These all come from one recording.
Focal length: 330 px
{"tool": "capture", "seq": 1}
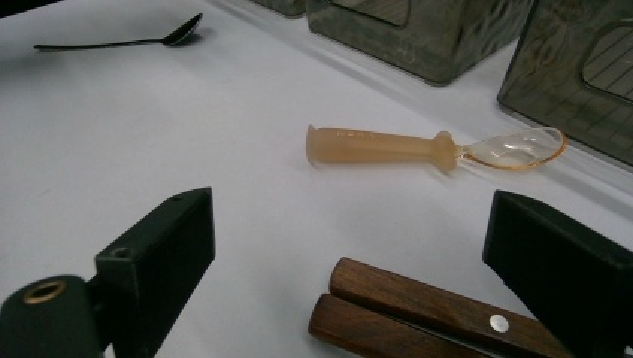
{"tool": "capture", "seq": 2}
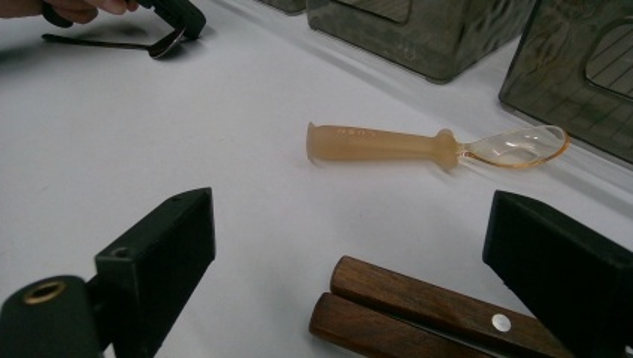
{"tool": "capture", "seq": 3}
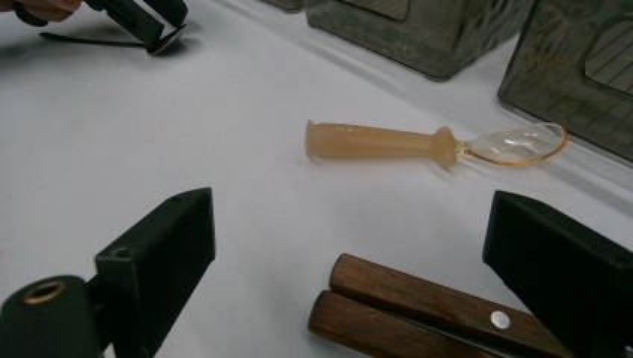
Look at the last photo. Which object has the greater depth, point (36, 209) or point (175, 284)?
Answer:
The more distant is point (36, 209).
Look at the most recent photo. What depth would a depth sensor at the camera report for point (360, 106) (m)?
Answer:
Point (360, 106) sits about 0.210 m away.
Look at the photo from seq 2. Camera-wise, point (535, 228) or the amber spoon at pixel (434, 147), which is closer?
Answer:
Point (535, 228) is nearer.
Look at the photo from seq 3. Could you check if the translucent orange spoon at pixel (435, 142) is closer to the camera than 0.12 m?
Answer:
No
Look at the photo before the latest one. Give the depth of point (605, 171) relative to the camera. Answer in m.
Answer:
I'd estimate 0.160 m.
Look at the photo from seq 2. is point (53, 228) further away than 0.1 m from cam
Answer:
Yes
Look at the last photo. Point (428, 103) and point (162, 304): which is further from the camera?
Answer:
Point (428, 103) is the farther one.
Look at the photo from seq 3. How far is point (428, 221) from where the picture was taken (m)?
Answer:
That's 0.150 m.
